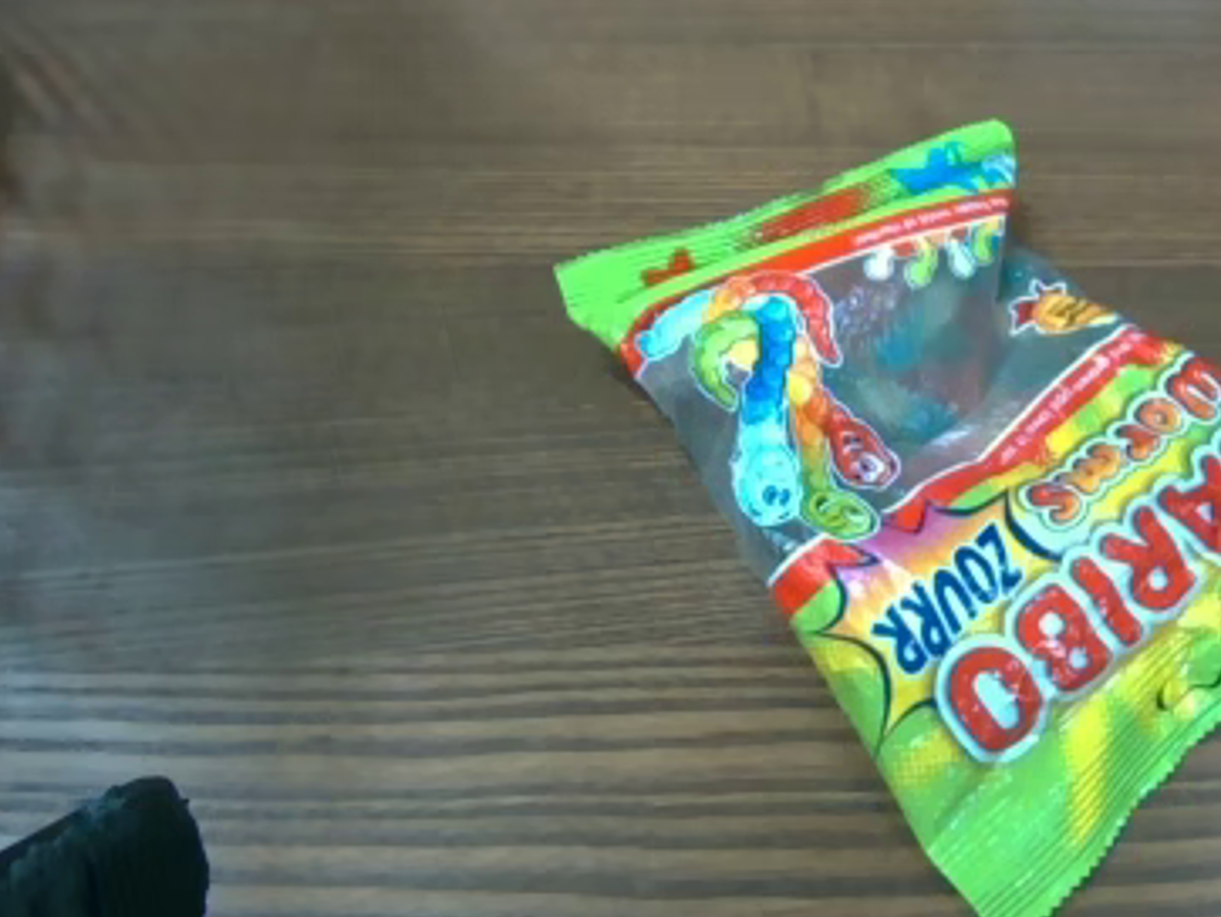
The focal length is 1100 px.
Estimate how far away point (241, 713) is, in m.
0.230
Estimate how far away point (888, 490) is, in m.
0.251
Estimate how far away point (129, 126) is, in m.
0.324
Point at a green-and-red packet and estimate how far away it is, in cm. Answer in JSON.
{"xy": [1057, 534], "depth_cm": 24.1}
